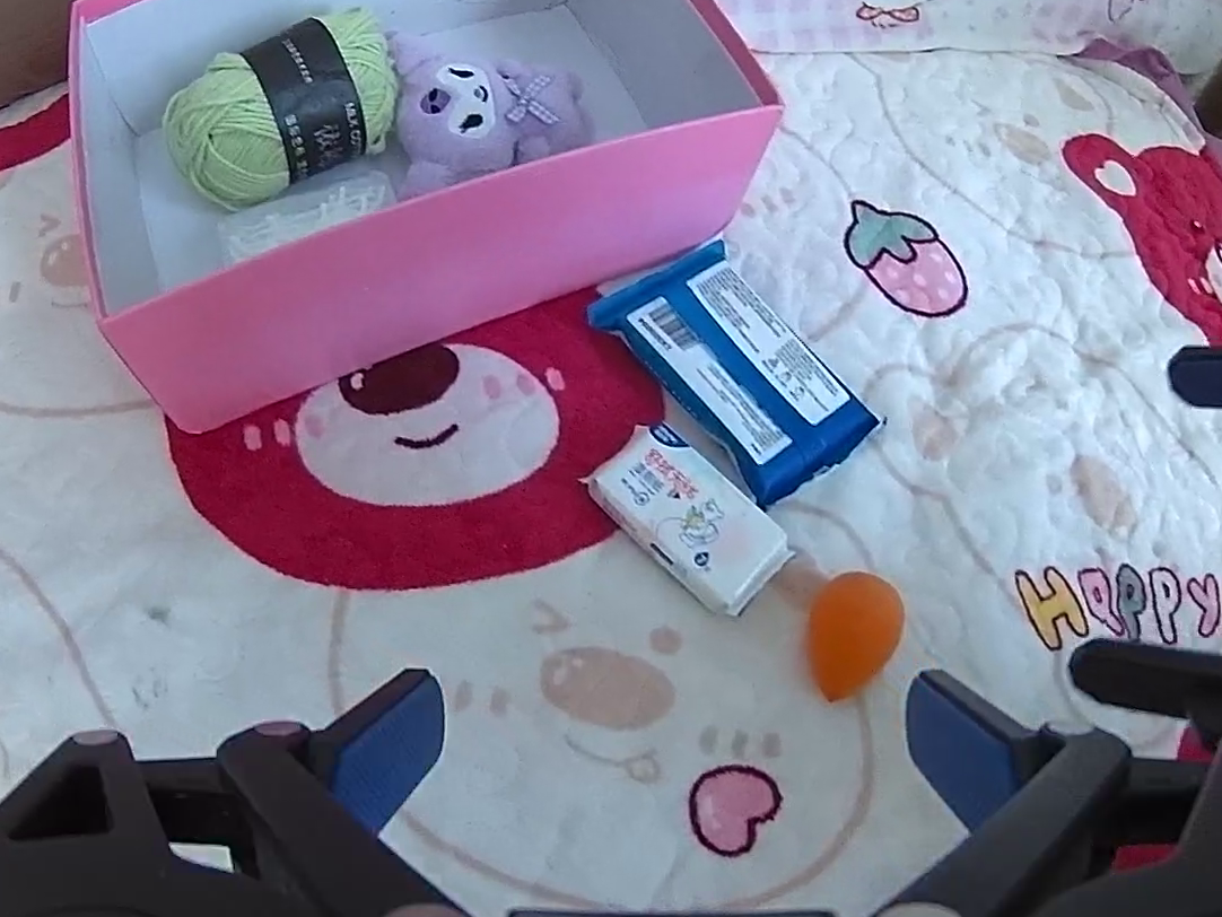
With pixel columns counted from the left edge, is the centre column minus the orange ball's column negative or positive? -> Negative
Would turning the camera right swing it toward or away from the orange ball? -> Toward
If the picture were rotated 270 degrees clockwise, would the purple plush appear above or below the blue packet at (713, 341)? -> Below
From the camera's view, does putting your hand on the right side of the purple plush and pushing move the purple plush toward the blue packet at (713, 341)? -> No
